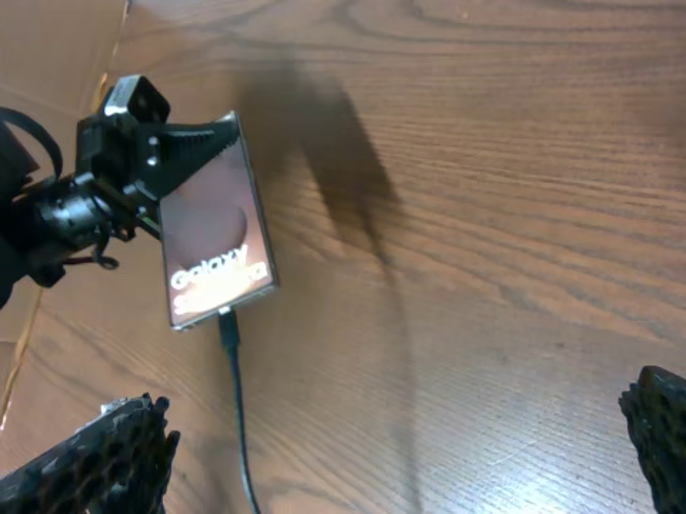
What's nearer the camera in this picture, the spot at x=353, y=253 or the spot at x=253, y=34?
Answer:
spot at x=353, y=253
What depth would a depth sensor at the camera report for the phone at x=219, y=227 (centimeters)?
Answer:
32.1
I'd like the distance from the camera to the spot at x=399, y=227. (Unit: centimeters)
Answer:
37.6
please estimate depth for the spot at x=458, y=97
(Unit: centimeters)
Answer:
36.4
